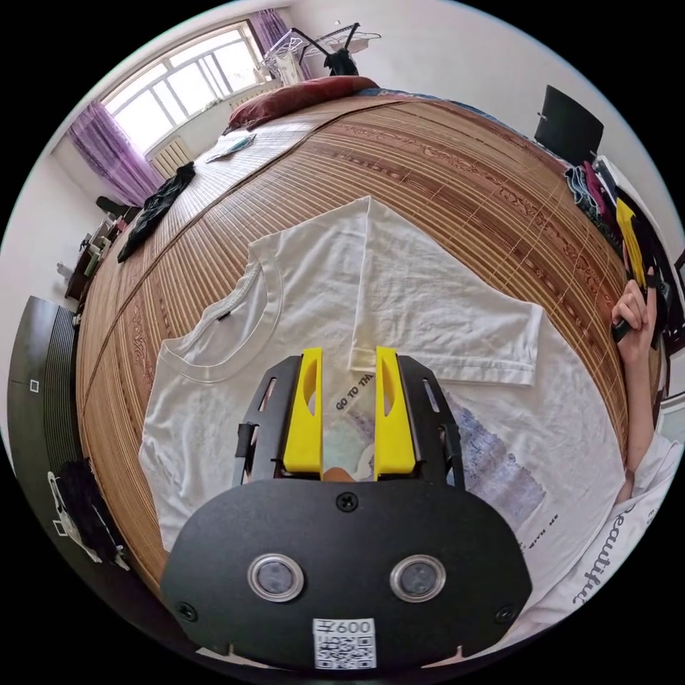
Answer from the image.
- Point (x=447, y=313) is how far from the camera? Reply in plain English.
- Close to 0.214 meters.
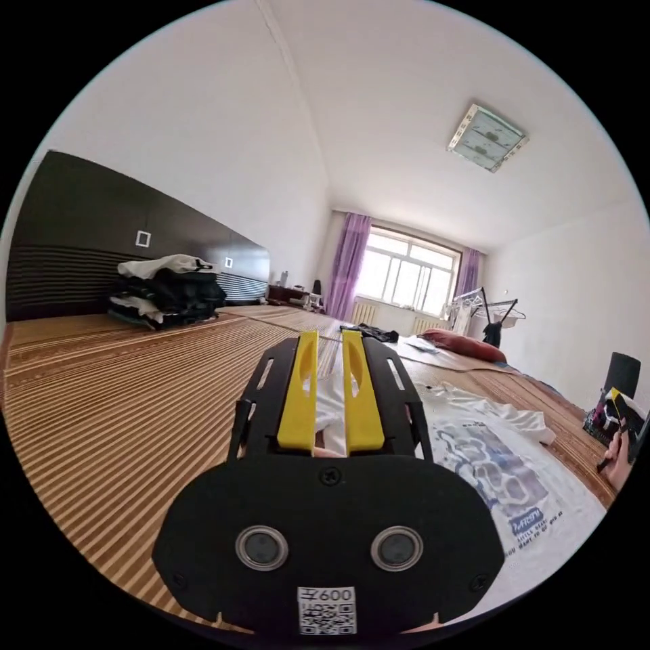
- Point (x=435, y=269) is how far from the camera? Reply in plain English.
- Close to 3.873 meters.
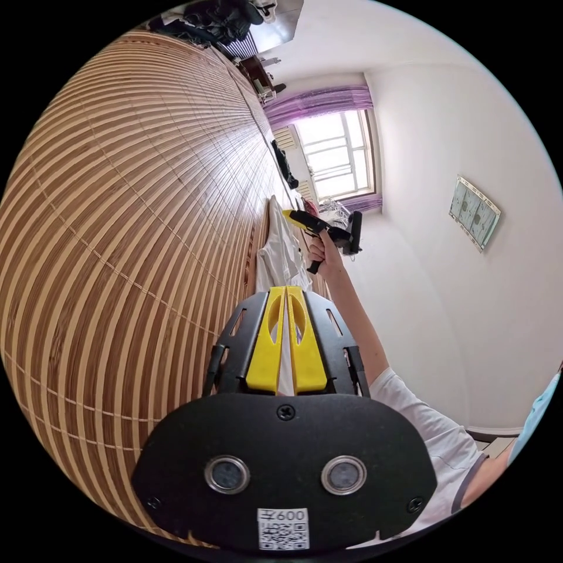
- Point (x=200, y=196) is how far from the camera? Reply in plain English.
- Close to 0.177 meters.
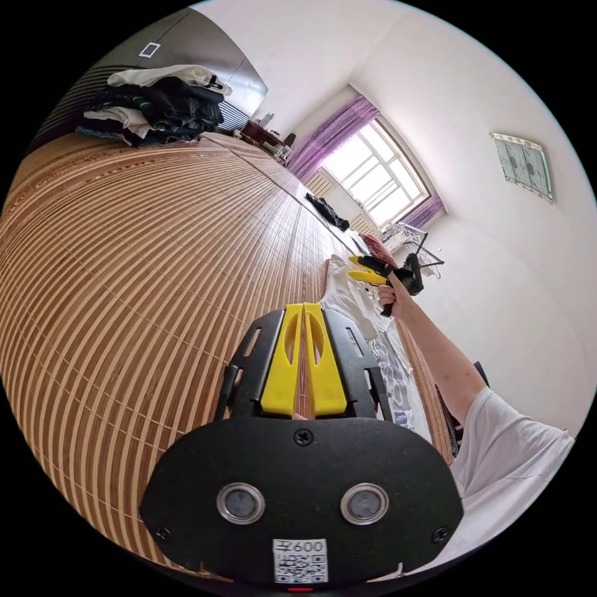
- Point (x=240, y=194) is how far from the camera? Reply in plain English.
- Close to 0.436 meters.
